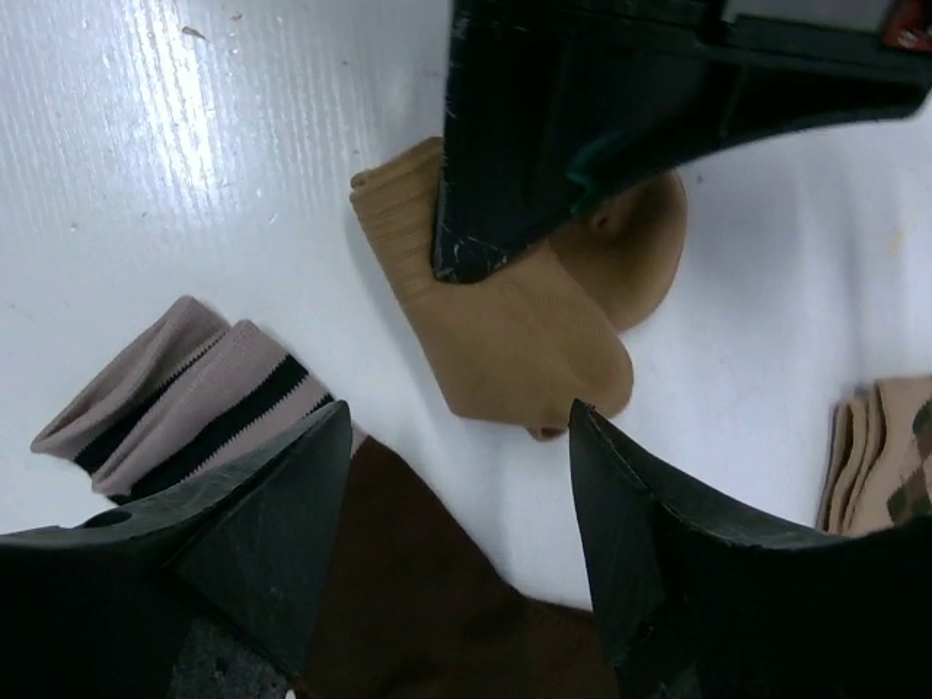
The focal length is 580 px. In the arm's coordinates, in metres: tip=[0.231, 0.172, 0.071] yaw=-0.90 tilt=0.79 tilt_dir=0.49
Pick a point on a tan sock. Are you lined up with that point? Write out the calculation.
Tan sock: pixel (516, 342)
Going straight down, the gripper lands at: (442, 392)
Gap right in the image ≈ 0.021 m
Gap up in the image ≈ 0.017 m
Image right, in the arm's axes = (cos(yaw), sin(yaw)) = (cos(-0.90), sin(-0.90)) = (0.622, -0.783)
Image up, in the arm's axes = (-sin(yaw), cos(yaw)) = (0.783, 0.622)
Move = gap right · image right + gap up · image up = 0.021 · (0.622, -0.783) + 0.017 · (0.783, 0.622) = (0.026, -0.006) m
Target = tip + move = (0.231, 0.172) + (0.026, -0.006) = (0.257, 0.166) m
Length of the move = √(0.026² + (-0.006)²) = 0.027 m
Lined up (within 0.02 m)? 0.027 ≥ 0.02, so no
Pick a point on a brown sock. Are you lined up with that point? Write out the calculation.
Brown sock: pixel (418, 619)
Going straight down, the gripper lands at: (442, 392)
Gap right in the image ≈ -0.008 m
Gap up in the image ≈ -0.088 m
Image right, in the arm's axes = (cos(yaw), sin(yaw)) = (cos(-0.90), sin(-0.90)) = (0.622, -0.783)
Image up, in the arm's axes = (-sin(yaw), cos(yaw)) = (0.783, 0.622)
Move = gap right · image right + gap up · image up = -0.008 · (0.622, -0.783) + (-0.088) · (0.783, 0.622) = (-0.074, -0.048) m
Target = tip + move = (0.231, 0.172) + (-0.074, -0.048) = (0.157, 0.124) m
Length of the move = √((-0.074)² + (-0.048)²) = 0.088 m
Lined up (within 0.02 m)? 0.088 ≥ 0.02, so no
